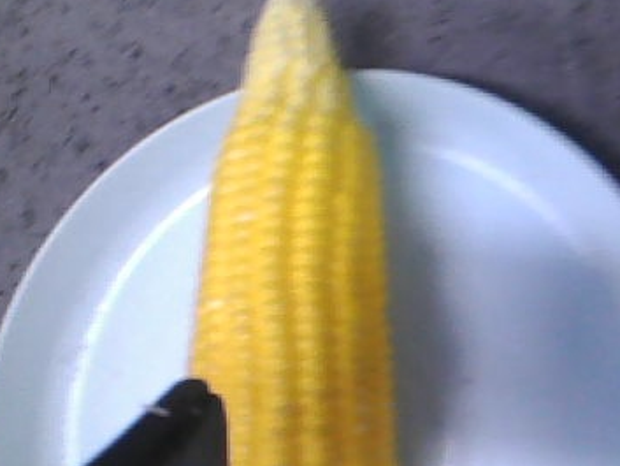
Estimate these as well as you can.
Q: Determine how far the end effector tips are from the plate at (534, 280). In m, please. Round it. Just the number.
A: 0.10
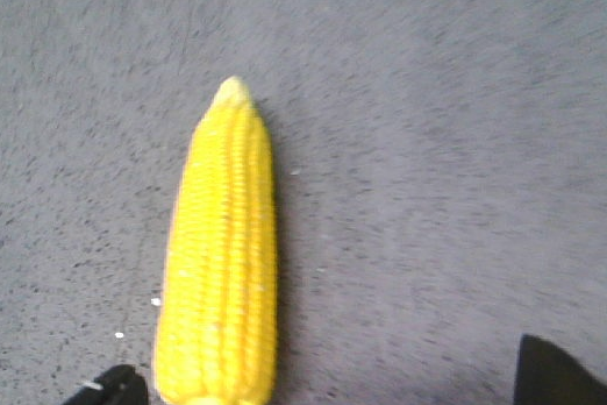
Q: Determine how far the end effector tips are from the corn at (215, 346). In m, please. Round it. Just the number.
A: 0.12
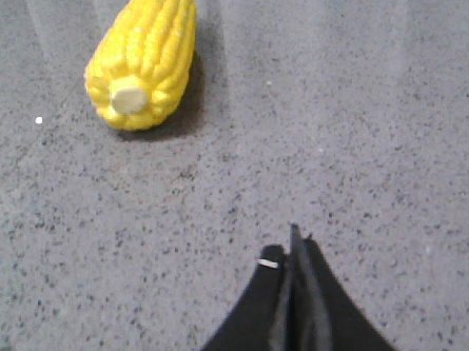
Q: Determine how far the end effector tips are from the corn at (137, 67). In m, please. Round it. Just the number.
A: 0.16
